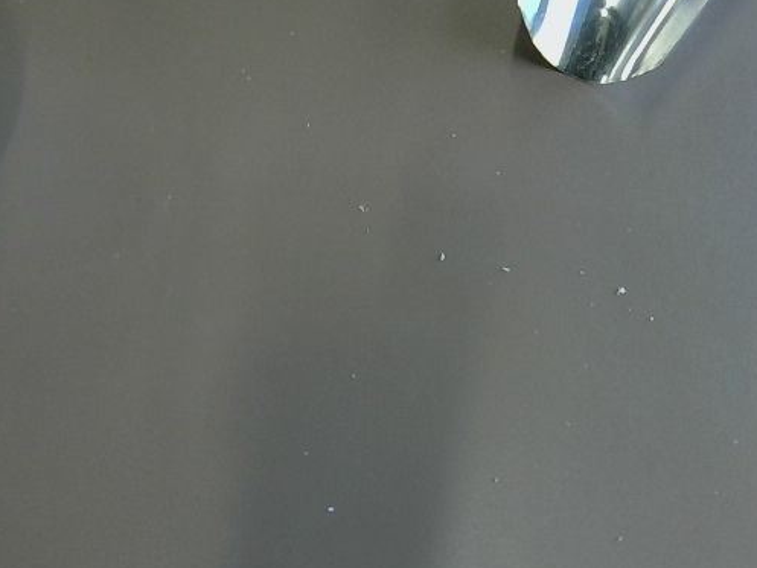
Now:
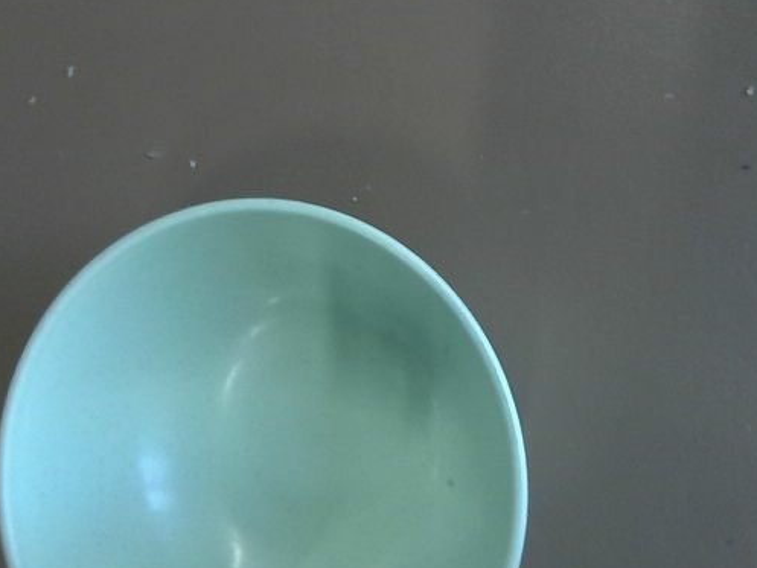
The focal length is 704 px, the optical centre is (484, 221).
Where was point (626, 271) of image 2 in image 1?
[81, 33]
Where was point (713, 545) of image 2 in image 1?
[129, 200]
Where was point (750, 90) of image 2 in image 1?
out of view
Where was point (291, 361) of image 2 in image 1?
out of view
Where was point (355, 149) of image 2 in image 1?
out of view
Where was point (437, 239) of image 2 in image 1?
out of view
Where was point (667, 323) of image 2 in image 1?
[105, 64]
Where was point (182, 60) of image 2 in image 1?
out of view
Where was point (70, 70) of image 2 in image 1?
out of view
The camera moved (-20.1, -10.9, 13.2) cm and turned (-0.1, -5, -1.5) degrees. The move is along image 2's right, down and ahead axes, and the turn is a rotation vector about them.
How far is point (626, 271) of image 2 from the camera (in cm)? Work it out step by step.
Same point in image 1: (81, 33)
Lens distortion: small
Corrected for the turn = (81, 33) rotated by (0.1, 5, 1.5) degrees = (163, 31)
Disparity in x = 163 - 626 = -463 px
Pixels from centre = 163 - 484 = -321 px
Depth = (focal length × move right - pixels from centre × move ahead) / disparity = (704 × (-20.1) - (-321) × 13.2) / (-463) = (-14150.4 - (-4237.2)) / (-463) = -9913.2 / (-463) = 21.4 cm
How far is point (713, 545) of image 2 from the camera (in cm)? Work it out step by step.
Same point in image 1: (129, 200)
Lens distortion: small
Corrected for the turn = (129, 200) rotated by (0.1, 5, 1.5) degrees = (204, 191)
Disparity in x = 204 - 713 = -509 px
Pixels from centre = 204 - 484 = -280 px
Depth = (focal length × move right - pixels from centre × move ahead) / disparity = (704 × (-20.1) - (-280) × 13.2) / (-509) = (-14150.4 - (-3696)) / (-509) = -10454.4 / (-509) = 20.5 cm
